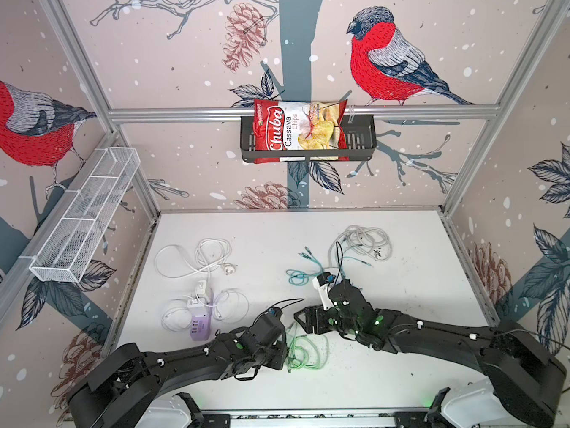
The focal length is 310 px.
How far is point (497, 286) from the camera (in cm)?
99.7
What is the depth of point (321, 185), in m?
1.226
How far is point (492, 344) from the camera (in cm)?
47.3
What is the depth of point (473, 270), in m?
1.114
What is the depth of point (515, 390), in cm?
42.9
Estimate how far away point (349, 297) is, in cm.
64.4
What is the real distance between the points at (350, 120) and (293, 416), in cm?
85.4
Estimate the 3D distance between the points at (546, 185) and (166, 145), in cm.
115.2
